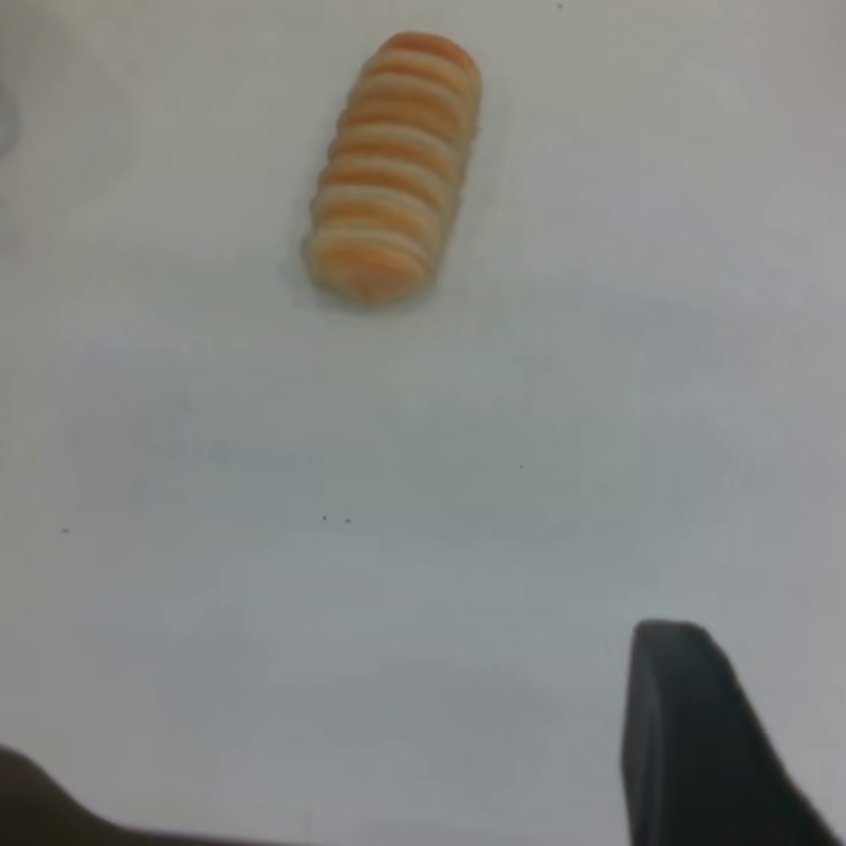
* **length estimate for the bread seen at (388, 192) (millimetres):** 134
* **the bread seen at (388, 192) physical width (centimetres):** 6
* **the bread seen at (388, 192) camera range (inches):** 18
